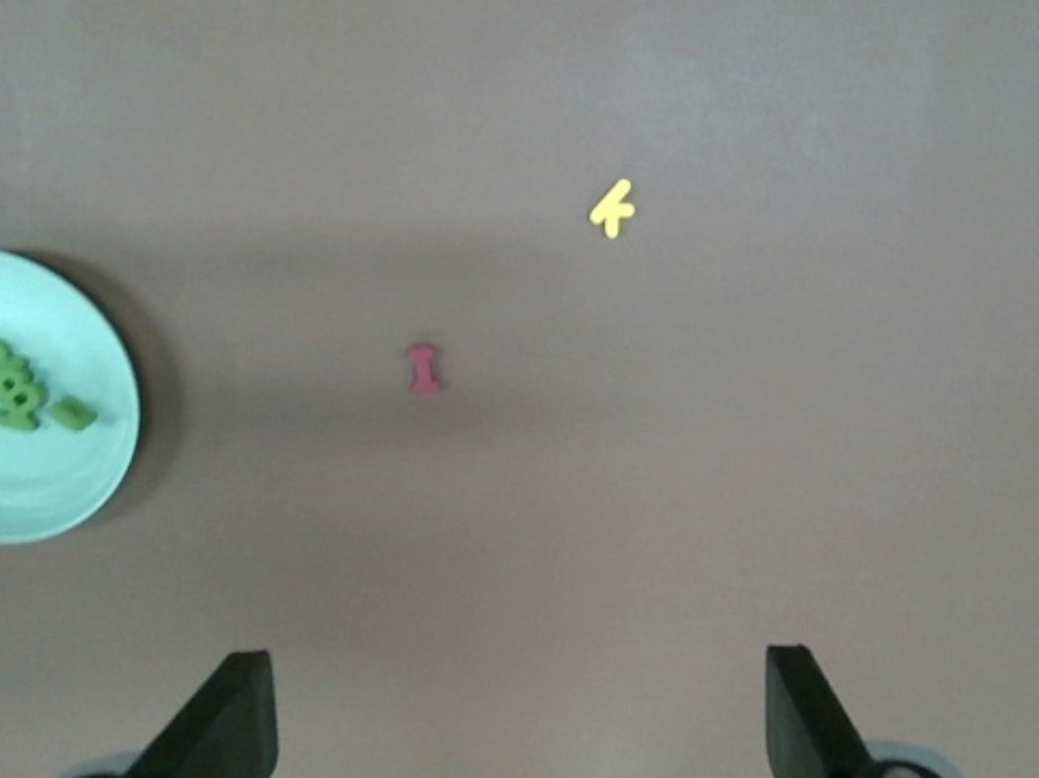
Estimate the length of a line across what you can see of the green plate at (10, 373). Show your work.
Physical span ≈ 19.7 cm
Edge pixels: (10, 256), (10, 543)
Apparent span = 543 − 256 = 287 px
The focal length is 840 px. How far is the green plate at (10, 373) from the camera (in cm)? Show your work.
Distance = focal length × physical span ÷ apparent span = 840 × 19.7 ÷ 287 = 57.7 cm
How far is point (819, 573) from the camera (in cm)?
59.6
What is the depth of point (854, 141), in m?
0.531
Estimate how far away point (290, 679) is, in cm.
61.4
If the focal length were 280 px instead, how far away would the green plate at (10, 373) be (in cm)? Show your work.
Distance = focal length × physical span ÷ apparent span = 280 × 19.7 ÷ 287 = 19.2 cm
